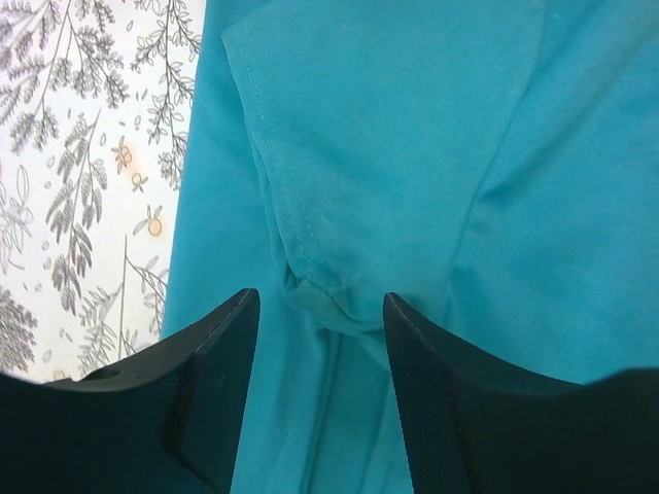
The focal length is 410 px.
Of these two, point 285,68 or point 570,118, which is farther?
point 285,68

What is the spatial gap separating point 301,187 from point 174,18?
115 millimetres

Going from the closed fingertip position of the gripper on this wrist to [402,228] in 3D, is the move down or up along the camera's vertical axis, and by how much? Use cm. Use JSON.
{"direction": "up", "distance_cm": 2.7}

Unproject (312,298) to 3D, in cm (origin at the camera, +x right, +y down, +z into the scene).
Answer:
(-0.4, 2.1, 17.5)

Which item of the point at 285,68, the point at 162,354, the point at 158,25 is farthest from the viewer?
the point at 158,25

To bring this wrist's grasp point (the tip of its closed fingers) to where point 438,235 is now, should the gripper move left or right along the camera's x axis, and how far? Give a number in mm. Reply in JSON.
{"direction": "right", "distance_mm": 50}

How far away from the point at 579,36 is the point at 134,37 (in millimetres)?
208

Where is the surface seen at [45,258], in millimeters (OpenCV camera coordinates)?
(-157, 5, 228)

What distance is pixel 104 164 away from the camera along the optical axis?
217 mm

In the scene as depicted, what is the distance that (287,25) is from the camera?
0.586ft

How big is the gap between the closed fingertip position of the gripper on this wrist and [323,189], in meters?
0.05

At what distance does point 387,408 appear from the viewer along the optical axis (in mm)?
180

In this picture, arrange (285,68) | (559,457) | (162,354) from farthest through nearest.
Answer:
(285,68) → (162,354) → (559,457)

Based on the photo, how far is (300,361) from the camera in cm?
18.7

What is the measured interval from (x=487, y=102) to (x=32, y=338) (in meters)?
0.27

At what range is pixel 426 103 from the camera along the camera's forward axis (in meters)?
0.17

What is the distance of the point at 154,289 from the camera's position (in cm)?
21.1

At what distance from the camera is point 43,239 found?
228mm

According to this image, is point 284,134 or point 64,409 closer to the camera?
point 64,409

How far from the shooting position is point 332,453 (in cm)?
18.7

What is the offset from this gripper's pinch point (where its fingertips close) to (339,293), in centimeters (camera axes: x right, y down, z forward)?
(0.9, 0.0, 2.4)

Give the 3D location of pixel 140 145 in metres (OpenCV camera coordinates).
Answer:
(-0.095, -0.055, 0.211)

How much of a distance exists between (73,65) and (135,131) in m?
0.06

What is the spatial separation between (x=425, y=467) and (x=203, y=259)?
145mm

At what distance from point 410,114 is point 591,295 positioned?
0.340 feet

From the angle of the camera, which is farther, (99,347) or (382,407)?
(99,347)

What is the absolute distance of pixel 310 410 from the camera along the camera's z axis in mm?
187
